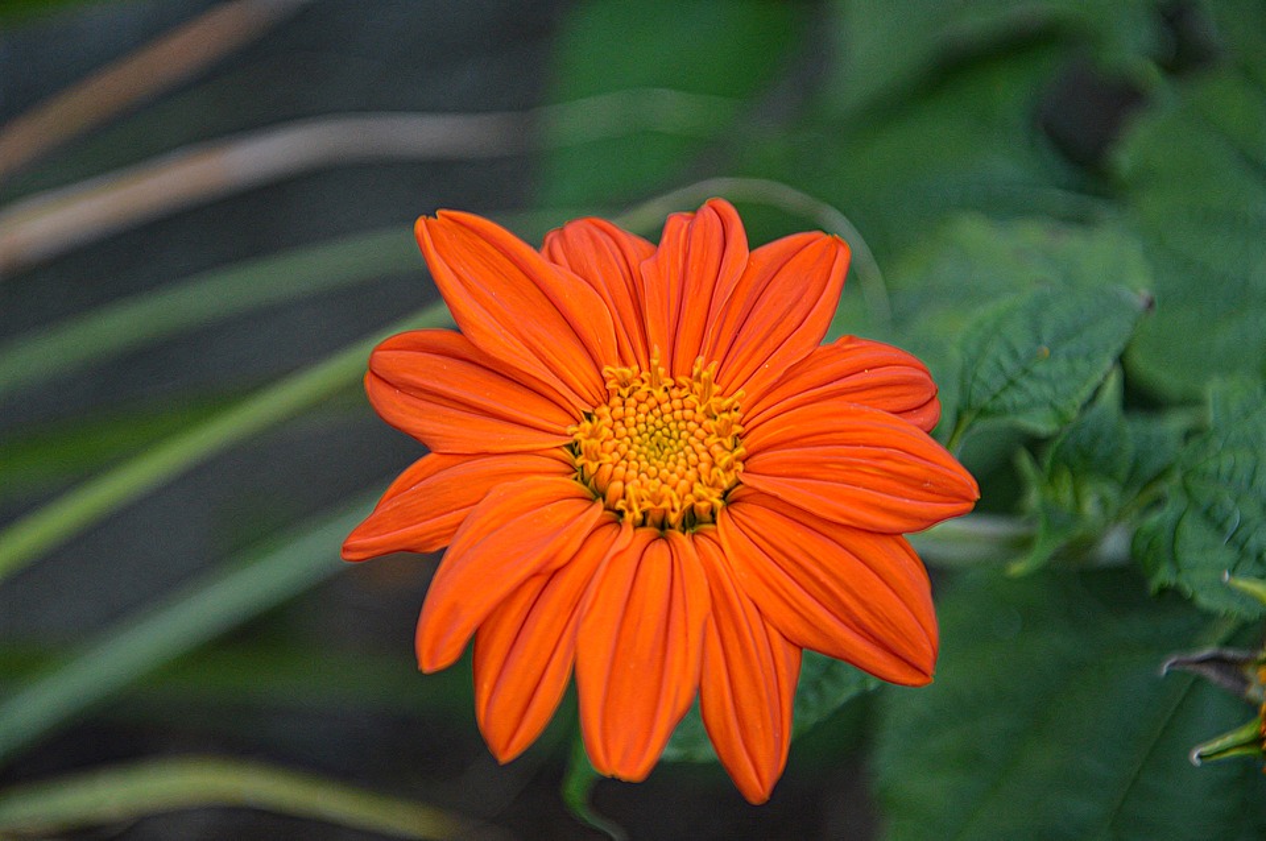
What is the length of the orange petal at (745, 680) at its widest or tallest, whichever is longer? Give it in centimetres. No need to be exact. around 3 cm
Is the flower head more than 10 cm wide, edge to edge? Write 1 for yes and 0 for no. 0
Please check if the flower disc floret's width goes beyond 4 cm. Write 1 for yes and 0 for no. 0
